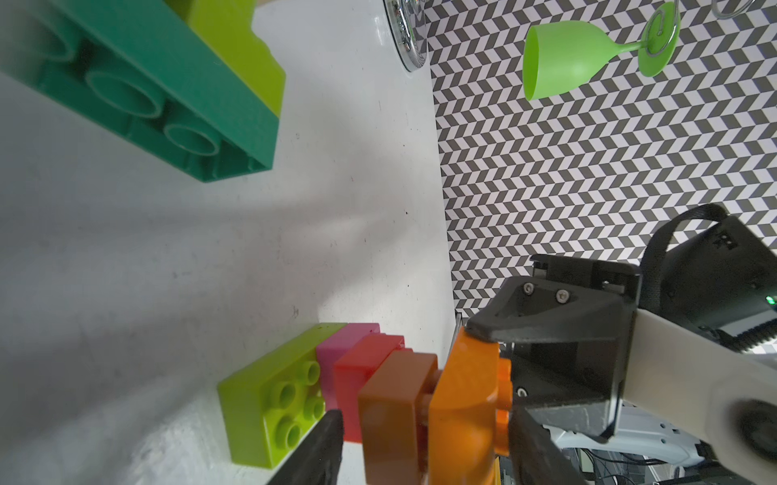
Prompt: Could you tell me how far to the left or right the pink brick seen at (338, 344) is from the fingers in centimetres? A rough figure will do.
Response: Left: 3 cm

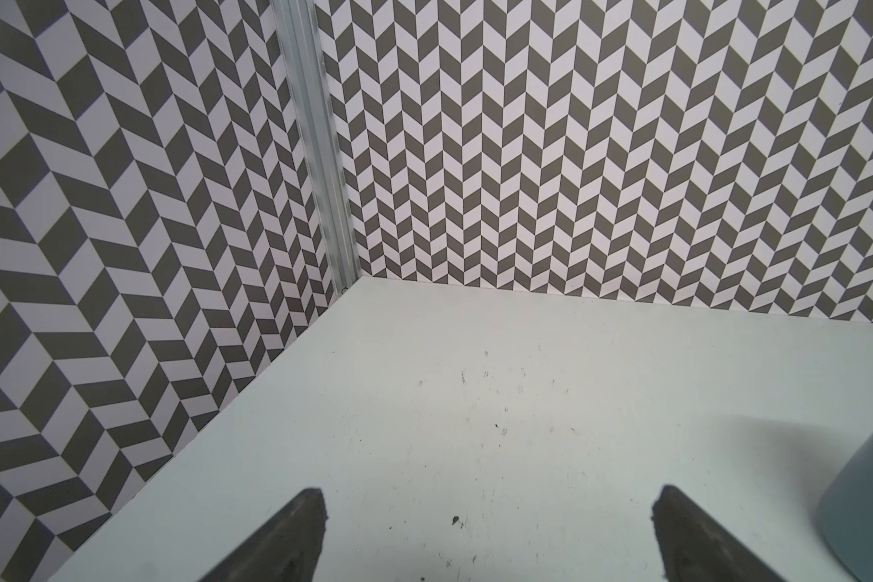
Prompt: Could you tell me how far to the left or right the grey-blue cup seen at (860, 537) is from the fingers in centimetres? A rough figure will do.
Response: Right: 22 cm

